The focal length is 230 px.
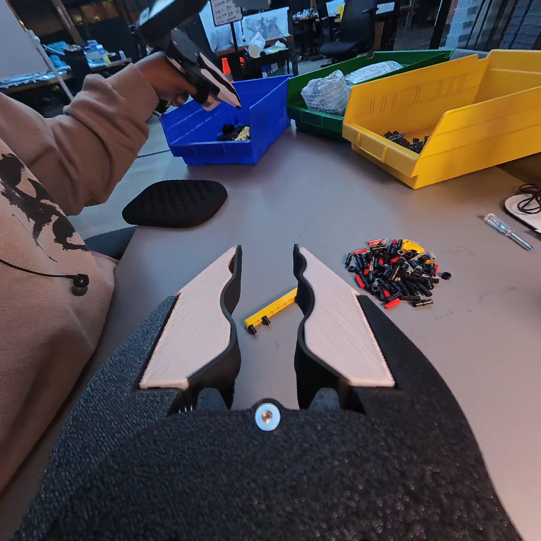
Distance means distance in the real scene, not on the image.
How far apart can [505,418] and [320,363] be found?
0.178 metres

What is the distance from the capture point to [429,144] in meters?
0.280

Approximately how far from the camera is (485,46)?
3.792 meters

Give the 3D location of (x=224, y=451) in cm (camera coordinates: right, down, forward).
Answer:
(-0.9, 3.7, 4.6)

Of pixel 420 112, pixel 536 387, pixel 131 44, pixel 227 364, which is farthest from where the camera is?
pixel 131 44

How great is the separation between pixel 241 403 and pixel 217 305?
0.131 m

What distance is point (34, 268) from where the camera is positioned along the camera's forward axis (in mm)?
196

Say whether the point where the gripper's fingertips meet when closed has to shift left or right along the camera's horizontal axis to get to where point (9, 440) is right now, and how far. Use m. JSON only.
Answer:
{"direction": "left", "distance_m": 0.190}

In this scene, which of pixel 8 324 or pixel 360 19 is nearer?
pixel 8 324

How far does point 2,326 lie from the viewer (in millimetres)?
164

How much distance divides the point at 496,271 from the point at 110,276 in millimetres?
438

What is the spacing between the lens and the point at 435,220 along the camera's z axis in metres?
0.288

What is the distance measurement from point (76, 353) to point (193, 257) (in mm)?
158

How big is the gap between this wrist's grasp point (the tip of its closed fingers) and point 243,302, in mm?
111

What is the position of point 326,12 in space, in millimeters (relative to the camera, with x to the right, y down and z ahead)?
(789, -3636, 3203)

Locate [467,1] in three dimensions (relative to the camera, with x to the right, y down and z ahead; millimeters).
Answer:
(3314, -4520, 3811)

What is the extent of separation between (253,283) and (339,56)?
3.891 meters

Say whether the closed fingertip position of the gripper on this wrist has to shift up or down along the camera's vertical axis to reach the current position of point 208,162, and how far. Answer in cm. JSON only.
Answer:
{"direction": "up", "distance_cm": 23.0}

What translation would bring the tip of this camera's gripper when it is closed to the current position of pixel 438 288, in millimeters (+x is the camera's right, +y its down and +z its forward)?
(165, 32, 70)

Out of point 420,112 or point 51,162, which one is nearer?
point 51,162

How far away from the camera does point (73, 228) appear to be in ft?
0.846

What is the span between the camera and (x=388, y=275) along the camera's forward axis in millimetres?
230

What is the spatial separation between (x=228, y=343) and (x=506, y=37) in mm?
6160

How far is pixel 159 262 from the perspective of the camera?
0.316m

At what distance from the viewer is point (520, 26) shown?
3302 mm

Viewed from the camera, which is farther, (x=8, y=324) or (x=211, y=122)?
(x=211, y=122)

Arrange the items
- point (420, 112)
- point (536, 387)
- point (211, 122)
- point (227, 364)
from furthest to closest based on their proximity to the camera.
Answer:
point (211, 122), point (420, 112), point (536, 387), point (227, 364)
